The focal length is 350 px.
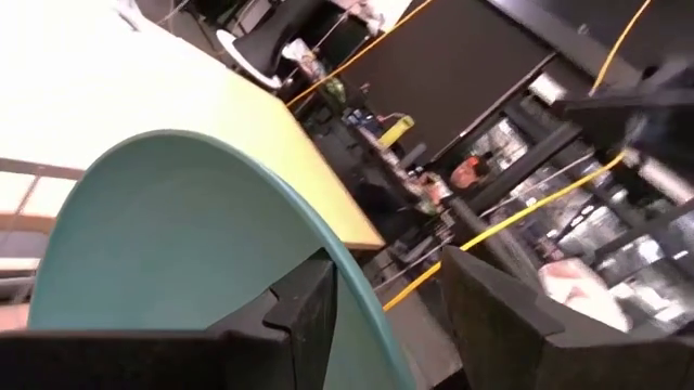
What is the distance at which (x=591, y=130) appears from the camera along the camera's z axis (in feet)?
0.647

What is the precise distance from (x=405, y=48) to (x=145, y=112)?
3176mm

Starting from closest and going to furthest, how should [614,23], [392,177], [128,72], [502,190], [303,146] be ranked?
[128,72]
[502,190]
[303,146]
[392,177]
[614,23]

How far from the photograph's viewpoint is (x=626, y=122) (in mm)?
186

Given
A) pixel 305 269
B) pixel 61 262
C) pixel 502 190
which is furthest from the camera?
pixel 502 190

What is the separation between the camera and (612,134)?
191 mm

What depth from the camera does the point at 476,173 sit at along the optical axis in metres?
3.026

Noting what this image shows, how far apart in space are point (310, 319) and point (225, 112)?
91.1cm

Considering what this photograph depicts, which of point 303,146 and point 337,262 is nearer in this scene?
point 337,262

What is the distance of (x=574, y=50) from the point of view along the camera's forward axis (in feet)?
9.751

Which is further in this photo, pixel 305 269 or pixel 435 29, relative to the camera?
pixel 435 29

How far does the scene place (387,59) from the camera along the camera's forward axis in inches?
133.61

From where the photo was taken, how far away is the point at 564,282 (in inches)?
29.89

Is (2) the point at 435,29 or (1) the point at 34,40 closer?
(1) the point at 34,40

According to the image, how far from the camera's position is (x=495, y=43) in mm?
3150

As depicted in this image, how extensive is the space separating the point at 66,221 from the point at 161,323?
0.227ft

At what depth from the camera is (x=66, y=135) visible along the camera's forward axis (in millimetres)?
427

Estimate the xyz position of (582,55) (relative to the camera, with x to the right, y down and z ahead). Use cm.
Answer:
(197.2, -121.3, 294.4)

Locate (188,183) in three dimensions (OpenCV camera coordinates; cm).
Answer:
(-6.8, -0.6, 14.8)

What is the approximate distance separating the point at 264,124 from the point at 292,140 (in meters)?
0.139

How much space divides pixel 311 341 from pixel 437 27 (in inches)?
146.30

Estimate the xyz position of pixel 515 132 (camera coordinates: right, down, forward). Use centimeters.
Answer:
(149.0, -59.6, 314.8)

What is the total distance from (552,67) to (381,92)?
1511mm
